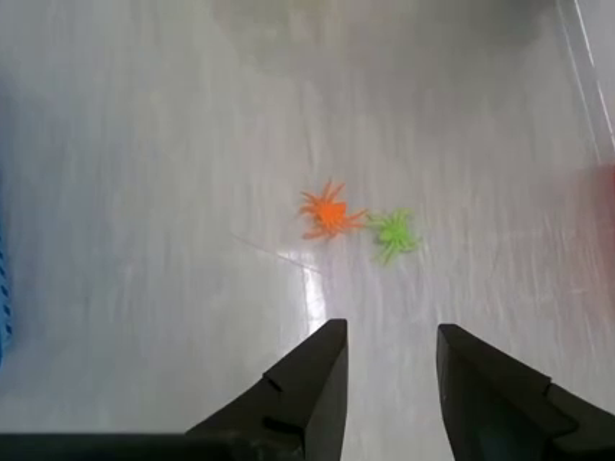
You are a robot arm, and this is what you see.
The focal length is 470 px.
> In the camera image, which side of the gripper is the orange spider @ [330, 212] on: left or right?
Left.
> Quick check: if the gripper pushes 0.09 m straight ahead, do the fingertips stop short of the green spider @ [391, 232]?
Yes.
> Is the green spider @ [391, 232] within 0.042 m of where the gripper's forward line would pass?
Yes.
